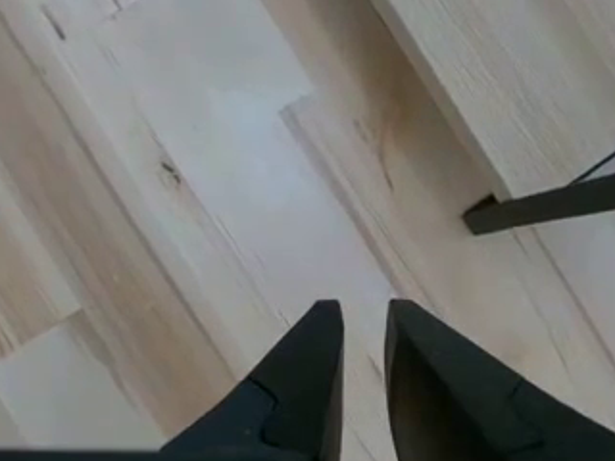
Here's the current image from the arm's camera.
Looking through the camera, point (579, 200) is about 7.6 in away.
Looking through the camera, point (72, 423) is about 9.6 in away.
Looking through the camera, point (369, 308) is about 10.6 in away.
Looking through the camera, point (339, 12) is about 11.0 in away.
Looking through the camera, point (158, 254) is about 10.1 in away.
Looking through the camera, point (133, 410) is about 9.8 in away.
